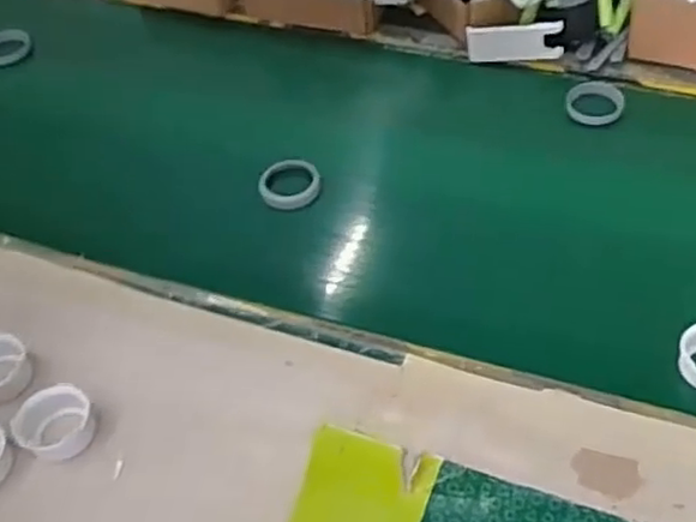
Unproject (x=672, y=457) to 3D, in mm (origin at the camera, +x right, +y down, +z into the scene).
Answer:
(232, 141, 553)

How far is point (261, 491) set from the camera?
0.571m

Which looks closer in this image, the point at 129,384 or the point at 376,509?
the point at 376,509

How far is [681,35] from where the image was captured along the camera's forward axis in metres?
0.826

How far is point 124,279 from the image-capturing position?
724mm

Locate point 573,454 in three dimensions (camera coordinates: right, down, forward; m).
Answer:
(0.162, 0.139, 0.564)

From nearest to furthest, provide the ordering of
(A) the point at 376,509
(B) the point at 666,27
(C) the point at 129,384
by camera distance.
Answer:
(A) the point at 376,509 < (C) the point at 129,384 < (B) the point at 666,27

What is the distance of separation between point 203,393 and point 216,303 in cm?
9.3

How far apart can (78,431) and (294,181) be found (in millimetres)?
317

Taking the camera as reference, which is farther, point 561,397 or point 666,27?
point 666,27

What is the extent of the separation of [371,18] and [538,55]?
8.21 inches

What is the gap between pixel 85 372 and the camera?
65.7 cm

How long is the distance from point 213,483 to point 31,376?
0.190 m

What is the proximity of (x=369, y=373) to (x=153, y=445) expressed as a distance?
0.557 ft

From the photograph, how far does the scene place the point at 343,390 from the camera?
0.625 m

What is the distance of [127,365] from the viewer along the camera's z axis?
660mm

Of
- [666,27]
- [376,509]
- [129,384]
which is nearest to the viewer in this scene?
[376,509]

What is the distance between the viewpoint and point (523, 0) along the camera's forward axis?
87.7cm

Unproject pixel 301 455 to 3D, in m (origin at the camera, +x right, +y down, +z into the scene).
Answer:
(-0.033, 0.143, 0.591)

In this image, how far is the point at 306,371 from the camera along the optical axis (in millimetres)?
644

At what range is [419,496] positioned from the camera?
0.555m

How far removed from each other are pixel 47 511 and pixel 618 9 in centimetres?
74.7
